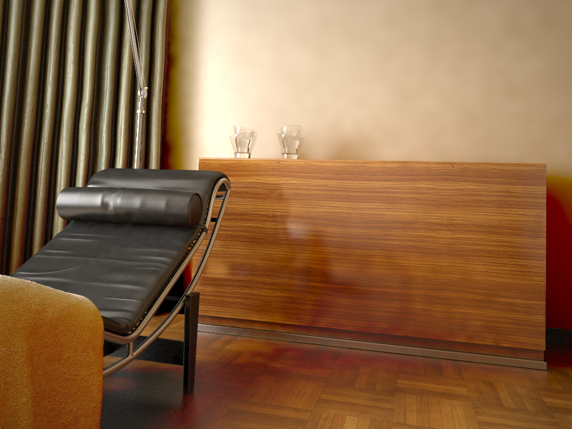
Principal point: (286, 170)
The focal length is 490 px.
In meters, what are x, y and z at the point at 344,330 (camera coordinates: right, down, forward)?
(0.28, 0.77, 2.37)

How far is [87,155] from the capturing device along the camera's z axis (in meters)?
2.73

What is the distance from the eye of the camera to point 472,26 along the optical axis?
2.74 m

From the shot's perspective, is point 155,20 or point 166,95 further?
point 166,95

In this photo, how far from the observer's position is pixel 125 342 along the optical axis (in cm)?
137

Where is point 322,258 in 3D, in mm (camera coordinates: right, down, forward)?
(178, 432, 2400)

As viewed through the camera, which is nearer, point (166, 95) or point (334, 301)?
point (334, 301)

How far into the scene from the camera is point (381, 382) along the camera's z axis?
1899 millimetres

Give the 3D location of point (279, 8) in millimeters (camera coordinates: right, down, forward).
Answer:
(-39, -990, 3026)

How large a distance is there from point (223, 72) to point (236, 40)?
214mm

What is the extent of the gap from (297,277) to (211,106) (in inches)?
49.2

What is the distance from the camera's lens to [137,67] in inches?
92.9

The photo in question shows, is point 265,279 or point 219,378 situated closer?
point 219,378

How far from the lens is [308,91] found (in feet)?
9.65

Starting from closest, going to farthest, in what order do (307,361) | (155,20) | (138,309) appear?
(138,309) → (307,361) → (155,20)

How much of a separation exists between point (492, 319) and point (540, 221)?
0.48 meters

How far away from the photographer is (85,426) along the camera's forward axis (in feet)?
3.67

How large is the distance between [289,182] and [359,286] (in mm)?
609

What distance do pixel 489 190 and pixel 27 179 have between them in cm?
232

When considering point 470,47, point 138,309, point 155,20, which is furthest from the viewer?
point 155,20

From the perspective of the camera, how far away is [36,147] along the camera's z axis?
2705mm

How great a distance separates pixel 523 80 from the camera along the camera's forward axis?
104 inches

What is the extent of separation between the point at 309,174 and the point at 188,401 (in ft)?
3.88
